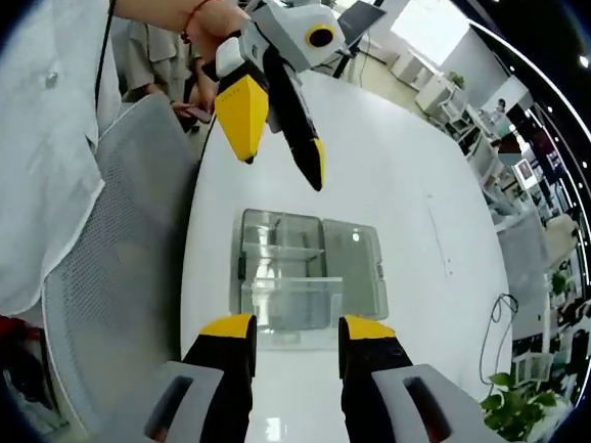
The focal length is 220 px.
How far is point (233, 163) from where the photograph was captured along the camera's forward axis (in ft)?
1.207

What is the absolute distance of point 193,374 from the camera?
0.052 m

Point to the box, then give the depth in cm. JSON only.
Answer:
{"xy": [308, 252], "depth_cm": 29.8}

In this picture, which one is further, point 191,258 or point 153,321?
point 191,258

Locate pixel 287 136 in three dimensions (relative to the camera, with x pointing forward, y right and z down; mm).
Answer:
(203, -8, -84)

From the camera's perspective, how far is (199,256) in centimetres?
28.3

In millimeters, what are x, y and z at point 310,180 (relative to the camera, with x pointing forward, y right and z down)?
(213, 15, -41)

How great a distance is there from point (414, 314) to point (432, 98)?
3.835 m

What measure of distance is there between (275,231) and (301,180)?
0.119 m

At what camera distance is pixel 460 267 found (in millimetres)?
471

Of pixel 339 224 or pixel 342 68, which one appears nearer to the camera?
pixel 339 224

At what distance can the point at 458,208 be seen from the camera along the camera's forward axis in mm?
595

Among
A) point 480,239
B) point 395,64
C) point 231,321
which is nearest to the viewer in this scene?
point 231,321

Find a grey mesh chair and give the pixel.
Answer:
(125, 278)

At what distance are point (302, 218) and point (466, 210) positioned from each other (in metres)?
0.694

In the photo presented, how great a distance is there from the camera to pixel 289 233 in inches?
13.56

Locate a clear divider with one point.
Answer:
(292,302)

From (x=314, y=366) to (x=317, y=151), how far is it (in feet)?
0.939

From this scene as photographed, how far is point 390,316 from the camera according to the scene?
339 mm

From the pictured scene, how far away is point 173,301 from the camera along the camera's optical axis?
0.836ft
